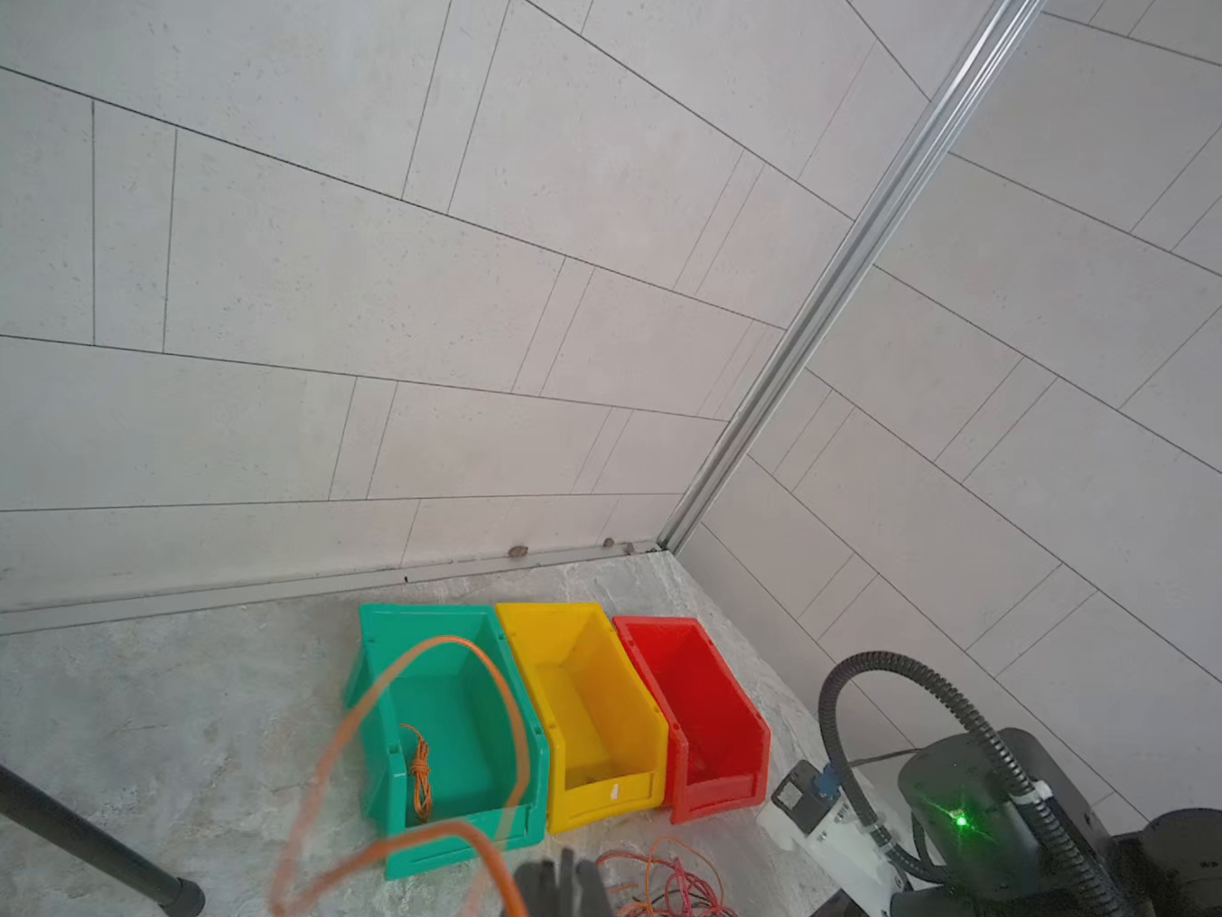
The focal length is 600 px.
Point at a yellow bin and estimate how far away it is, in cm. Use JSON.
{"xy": [602, 723], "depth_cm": 57.8}
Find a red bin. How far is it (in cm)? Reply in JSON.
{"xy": [717, 749], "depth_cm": 60.6}
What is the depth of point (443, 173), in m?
0.422
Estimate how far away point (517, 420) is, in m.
0.618
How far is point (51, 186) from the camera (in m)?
0.321
